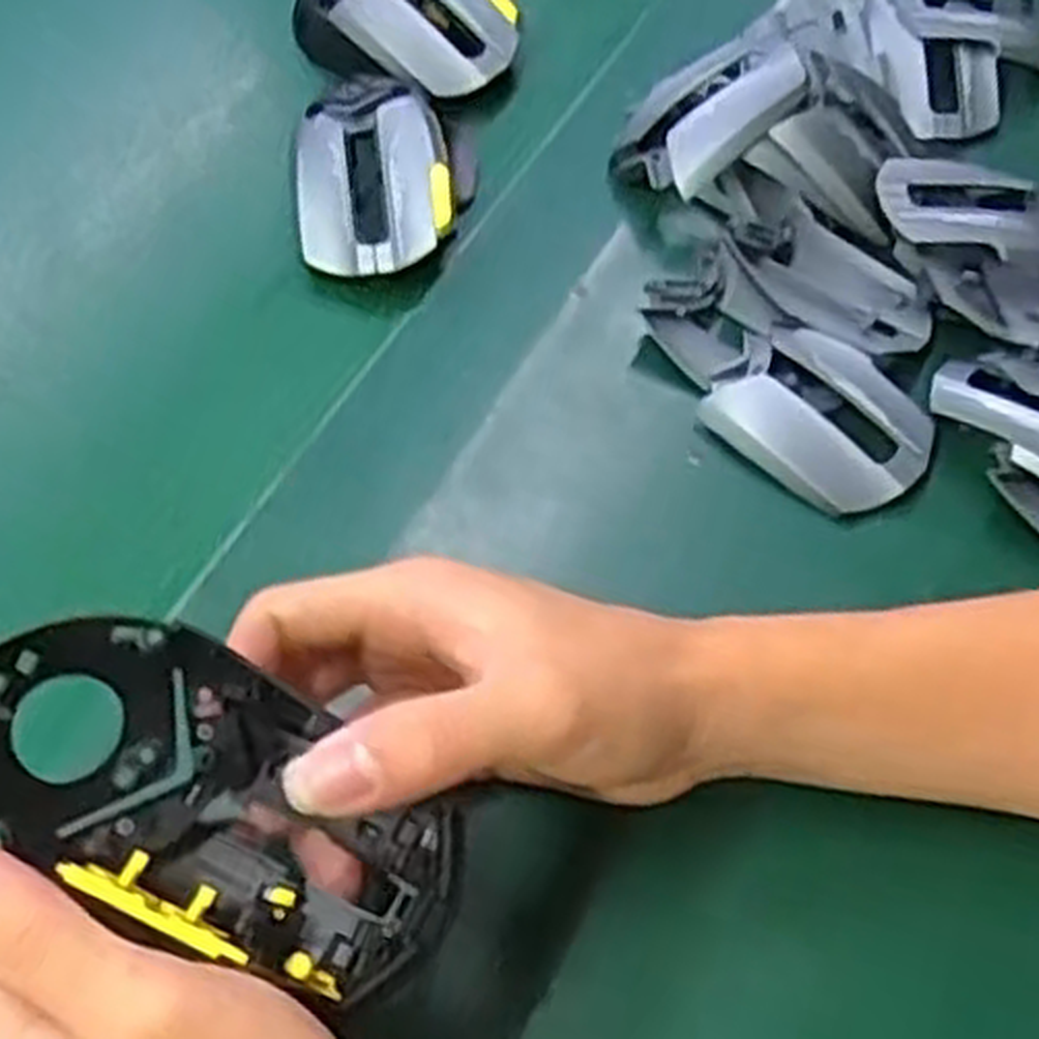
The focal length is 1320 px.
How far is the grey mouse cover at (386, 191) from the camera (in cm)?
52.7
